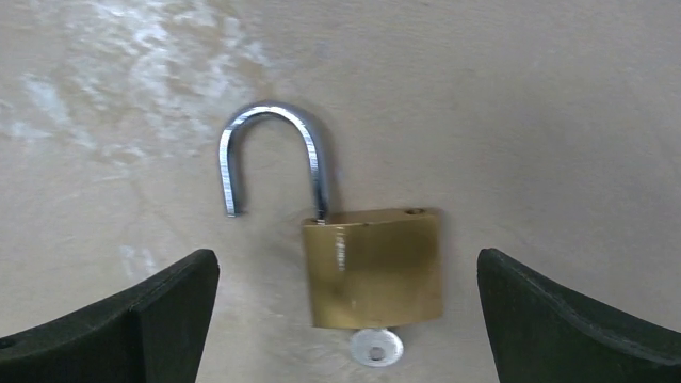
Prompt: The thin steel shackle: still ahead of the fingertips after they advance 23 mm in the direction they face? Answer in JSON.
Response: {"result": true}

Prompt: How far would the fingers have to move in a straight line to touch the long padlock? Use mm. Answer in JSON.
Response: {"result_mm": 14}

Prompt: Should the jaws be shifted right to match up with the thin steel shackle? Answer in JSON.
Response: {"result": false}

